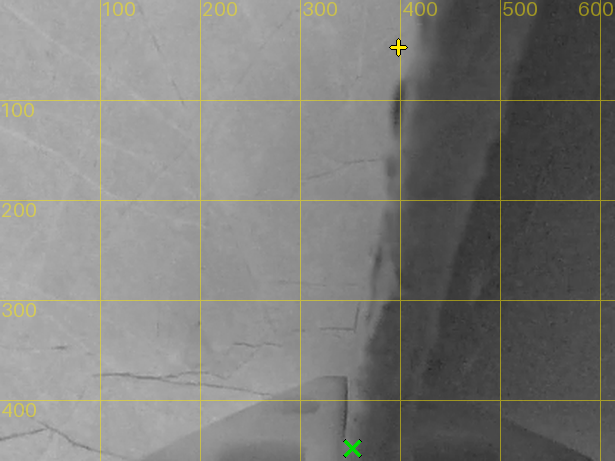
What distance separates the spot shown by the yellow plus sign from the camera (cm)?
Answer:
10.7 centimeters.
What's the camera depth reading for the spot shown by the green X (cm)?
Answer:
6.7 centimeters.
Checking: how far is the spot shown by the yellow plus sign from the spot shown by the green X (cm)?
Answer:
7.3 centimeters.
